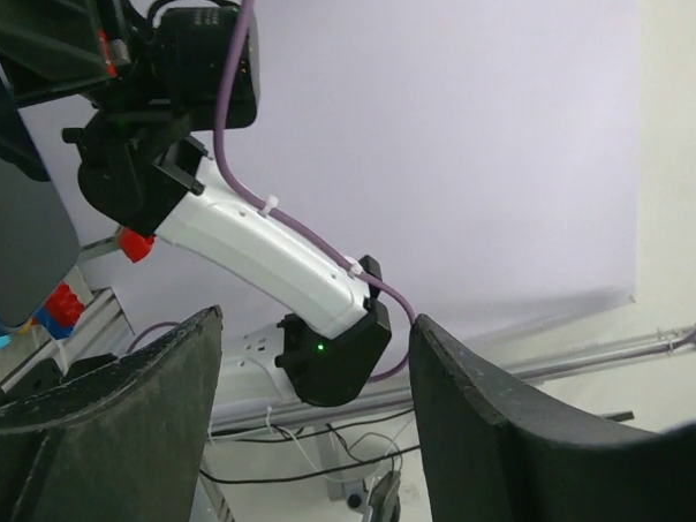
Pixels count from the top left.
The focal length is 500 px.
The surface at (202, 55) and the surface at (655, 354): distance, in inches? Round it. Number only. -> 32
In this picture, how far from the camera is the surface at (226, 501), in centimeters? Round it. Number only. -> 105
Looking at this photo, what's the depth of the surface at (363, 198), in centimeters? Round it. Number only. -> 77
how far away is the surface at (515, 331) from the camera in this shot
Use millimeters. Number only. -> 902
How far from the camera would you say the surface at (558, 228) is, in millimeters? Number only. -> 829
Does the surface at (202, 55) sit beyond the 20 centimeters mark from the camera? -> yes
